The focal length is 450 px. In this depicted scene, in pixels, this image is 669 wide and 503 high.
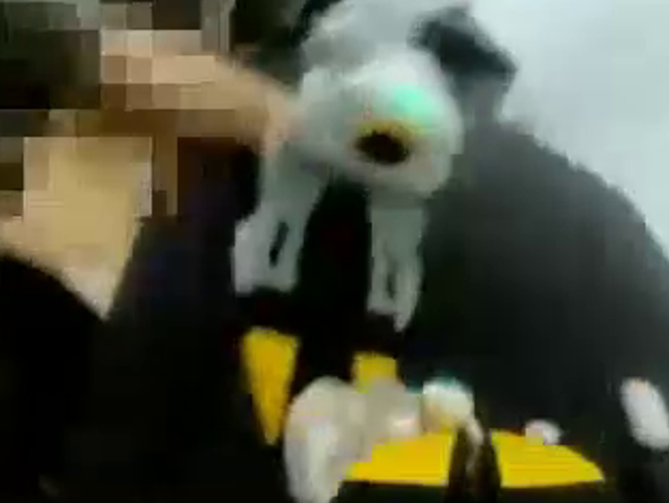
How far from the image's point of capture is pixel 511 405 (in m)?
0.251

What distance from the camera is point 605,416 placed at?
272mm

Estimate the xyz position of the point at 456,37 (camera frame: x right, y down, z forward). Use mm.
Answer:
(326, -626, 1180)

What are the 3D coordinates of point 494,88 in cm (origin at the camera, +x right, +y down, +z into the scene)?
(46.6, -49.6, 124.2)

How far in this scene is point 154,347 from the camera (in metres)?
0.195

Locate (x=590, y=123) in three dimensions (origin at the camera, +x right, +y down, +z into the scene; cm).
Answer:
(55.8, -29.0, 85.7)

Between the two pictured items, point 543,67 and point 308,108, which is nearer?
point 308,108

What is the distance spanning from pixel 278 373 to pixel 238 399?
28 mm

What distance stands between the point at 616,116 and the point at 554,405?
2.585 ft

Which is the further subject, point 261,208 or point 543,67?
point 543,67

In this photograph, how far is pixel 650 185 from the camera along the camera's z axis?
2.195 ft

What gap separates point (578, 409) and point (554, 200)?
0.345 meters

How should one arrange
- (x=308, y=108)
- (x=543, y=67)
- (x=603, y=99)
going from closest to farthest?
(x=308, y=108), (x=603, y=99), (x=543, y=67)

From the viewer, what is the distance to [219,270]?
243 mm

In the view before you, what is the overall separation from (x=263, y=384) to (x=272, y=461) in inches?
1.34

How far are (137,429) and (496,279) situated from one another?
28.5 centimetres

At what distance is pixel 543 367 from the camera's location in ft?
0.945

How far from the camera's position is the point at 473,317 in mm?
299

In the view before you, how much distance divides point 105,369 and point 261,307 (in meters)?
0.079

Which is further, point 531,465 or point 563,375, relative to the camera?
point 563,375

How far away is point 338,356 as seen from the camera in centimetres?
19.4

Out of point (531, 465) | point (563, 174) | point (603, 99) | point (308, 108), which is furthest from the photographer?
point (603, 99)

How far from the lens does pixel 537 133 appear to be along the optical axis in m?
1.045
